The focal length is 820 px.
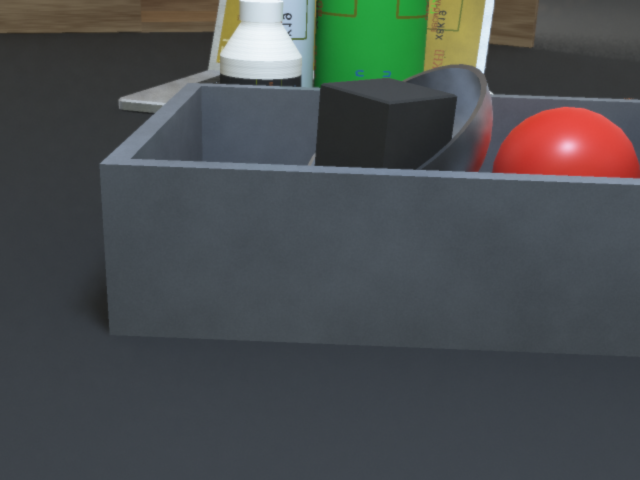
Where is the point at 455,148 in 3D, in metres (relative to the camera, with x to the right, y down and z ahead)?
(0.059, -0.040, 0.358)

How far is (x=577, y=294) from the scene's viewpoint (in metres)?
0.338

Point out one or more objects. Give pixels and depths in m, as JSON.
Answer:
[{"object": "block", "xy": [382, 124], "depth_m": 0.358}]

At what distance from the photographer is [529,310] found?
34.1 cm

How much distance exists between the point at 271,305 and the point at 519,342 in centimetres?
10.6

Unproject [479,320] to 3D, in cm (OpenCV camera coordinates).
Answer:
(6.7, 3.4, 34.3)

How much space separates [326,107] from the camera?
38.4 centimetres

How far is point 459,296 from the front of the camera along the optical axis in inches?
13.36

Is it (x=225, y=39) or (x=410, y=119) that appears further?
(x=225, y=39)

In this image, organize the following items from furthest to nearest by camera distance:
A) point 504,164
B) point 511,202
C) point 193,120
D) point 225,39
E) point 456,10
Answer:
1. point 225,39
2. point 456,10
3. point 193,120
4. point 504,164
5. point 511,202

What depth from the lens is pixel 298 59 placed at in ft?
1.857

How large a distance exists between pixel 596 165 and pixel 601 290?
10.0 cm

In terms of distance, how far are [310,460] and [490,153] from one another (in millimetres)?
295

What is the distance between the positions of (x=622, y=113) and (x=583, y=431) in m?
0.272

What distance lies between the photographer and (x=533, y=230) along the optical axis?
12.95 inches

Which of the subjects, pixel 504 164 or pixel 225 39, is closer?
pixel 504 164

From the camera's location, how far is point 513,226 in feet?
1.078

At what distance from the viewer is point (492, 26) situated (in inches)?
56.35
